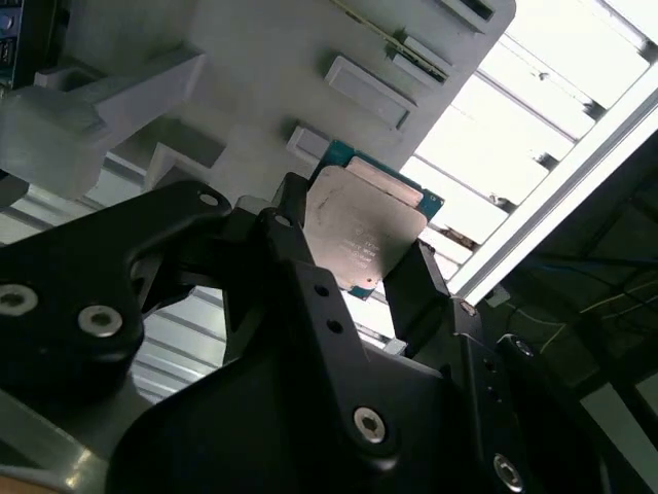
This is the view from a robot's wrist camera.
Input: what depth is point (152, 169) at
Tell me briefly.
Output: It's about 24.1 cm away.
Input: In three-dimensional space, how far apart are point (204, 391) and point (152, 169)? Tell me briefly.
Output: About 20.7 cm, straight-line.
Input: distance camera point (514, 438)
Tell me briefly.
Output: Roughly 7.6 cm.
